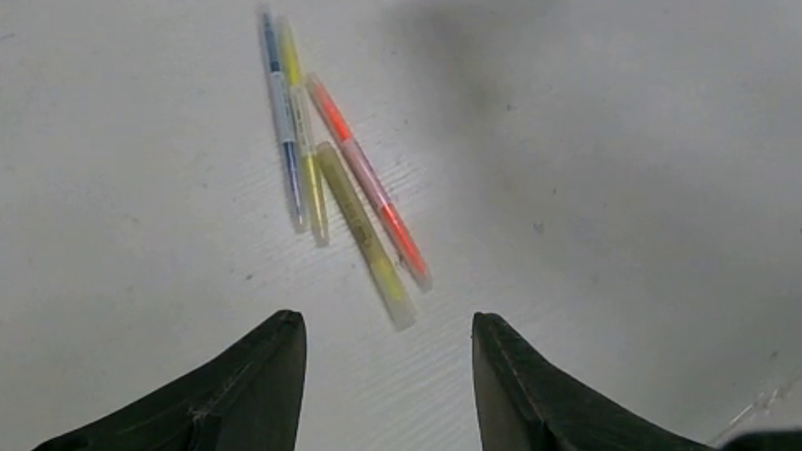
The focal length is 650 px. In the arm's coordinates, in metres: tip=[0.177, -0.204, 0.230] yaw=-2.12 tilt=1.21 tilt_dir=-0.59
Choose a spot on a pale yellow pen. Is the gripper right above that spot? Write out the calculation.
Pale yellow pen: at (299, 98)
Spot straight below the gripper: (358, 407)
Error right in the picture ≈ -0.040 m
Error up in the picture ≈ 0.183 m
Picture right, in the arm's axes = (cos(yaw), sin(yaw)) = (cos(-2.12), sin(-2.12)) = (-0.522, -0.853)
Picture up, in the arm's axes = (-sin(yaw), cos(yaw)) = (0.853, -0.522)
Move = error right × picture right + error up × picture up = -0.040 × (-0.522, -0.853) + 0.183 × (0.853, -0.522) = (0.177, -0.061) m
New position = tip + move = (0.177, -0.204) + (0.177, -0.061) = (0.354, -0.265) m
Distance to move = √(0.177² + (-0.061)²) = 0.187 m
Lined up (within 0.02 m)? 0.187 ≥ 0.02, so no
